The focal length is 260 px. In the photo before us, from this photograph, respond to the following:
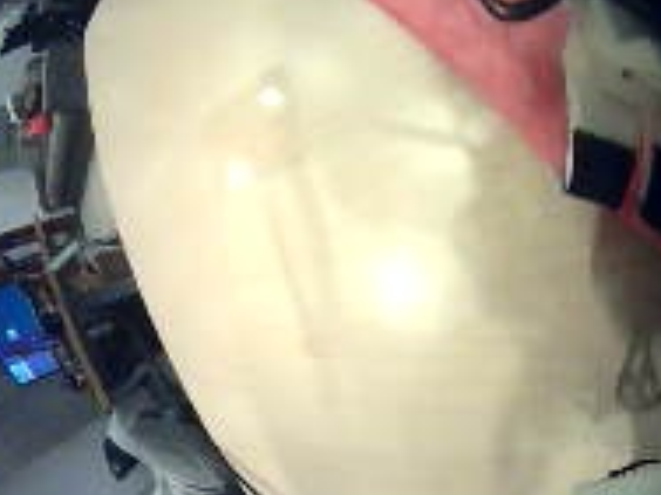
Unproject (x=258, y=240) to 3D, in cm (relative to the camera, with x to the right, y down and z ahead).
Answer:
(-3.6, -0.5, 13.3)

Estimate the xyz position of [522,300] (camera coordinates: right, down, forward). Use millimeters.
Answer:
(65, 14, 78)

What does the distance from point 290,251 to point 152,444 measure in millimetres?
978

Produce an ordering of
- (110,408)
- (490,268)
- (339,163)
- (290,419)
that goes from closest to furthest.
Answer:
1. (490,268)
2. (339,163)
3. (290,419)
4. (110,408)

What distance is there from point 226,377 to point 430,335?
0.161m

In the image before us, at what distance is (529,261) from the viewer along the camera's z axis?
0.250 feet

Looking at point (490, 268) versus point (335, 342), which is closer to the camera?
point (490, 268)

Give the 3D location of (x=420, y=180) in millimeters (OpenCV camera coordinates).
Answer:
(31, -24, 91)

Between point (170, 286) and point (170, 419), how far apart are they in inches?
35.73

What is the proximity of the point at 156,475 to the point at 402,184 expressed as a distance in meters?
1.319

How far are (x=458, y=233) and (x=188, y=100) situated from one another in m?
0.163

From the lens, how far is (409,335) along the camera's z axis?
0.101 metres

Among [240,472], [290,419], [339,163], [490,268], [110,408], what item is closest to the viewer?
[490,268]

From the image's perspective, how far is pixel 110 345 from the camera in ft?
3.799

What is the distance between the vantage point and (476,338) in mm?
87

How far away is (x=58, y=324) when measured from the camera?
0.652 m

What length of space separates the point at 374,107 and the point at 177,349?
9.98 inches

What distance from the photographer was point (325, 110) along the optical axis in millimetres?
104

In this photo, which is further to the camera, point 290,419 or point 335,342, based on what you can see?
point 290,419

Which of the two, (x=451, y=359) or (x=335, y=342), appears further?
(x=335, y=342)

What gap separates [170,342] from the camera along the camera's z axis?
0.726ft

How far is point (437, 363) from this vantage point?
96 mm

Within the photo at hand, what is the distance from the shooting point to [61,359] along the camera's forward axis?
104.0 centimetres
